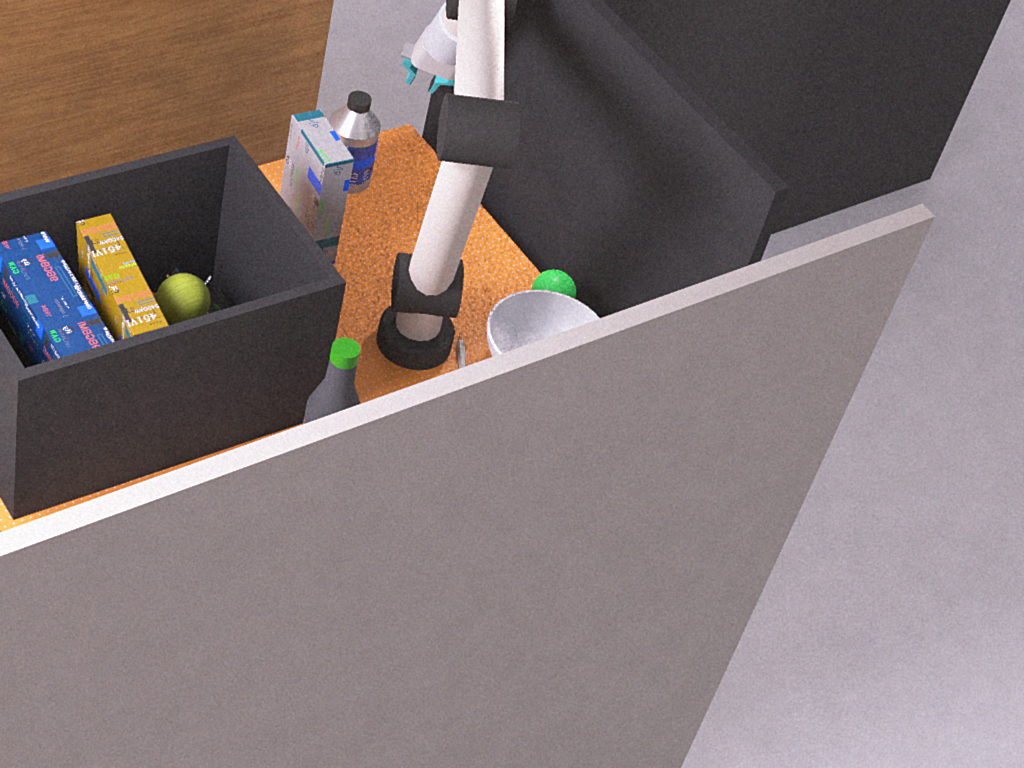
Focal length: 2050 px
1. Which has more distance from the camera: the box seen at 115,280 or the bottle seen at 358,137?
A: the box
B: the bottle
B
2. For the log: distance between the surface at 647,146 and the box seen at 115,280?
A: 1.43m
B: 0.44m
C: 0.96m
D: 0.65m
D
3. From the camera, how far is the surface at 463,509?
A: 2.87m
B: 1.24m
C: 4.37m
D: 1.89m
D
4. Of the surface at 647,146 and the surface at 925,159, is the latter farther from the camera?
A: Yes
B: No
A
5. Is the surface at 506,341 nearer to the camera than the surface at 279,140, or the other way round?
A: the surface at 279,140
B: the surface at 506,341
B
